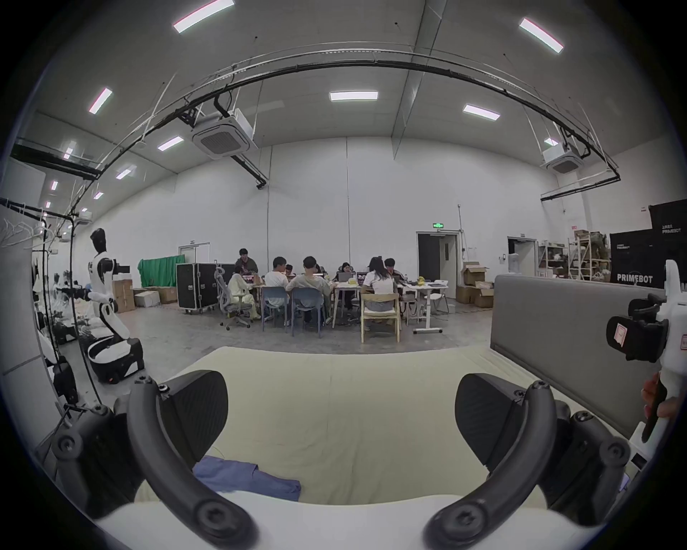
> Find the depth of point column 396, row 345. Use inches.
Close to 103.7 in.
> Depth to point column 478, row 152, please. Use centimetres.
563.8 cm, roughly.
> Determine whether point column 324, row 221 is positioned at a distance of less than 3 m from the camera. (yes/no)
no
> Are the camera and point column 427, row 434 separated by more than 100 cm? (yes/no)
no
